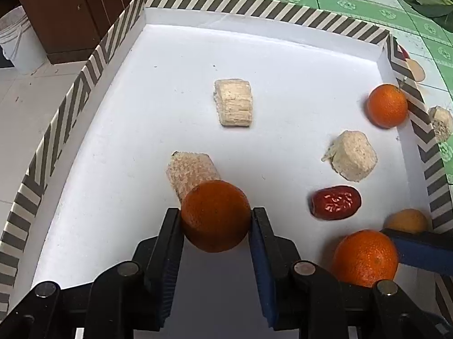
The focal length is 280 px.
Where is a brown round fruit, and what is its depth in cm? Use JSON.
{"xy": [214, 211], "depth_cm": 10.7}
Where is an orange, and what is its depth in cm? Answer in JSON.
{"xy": [365, 258], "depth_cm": 9.9}
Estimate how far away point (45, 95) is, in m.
1.276
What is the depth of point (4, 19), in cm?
122.3
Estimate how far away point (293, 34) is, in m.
0.217
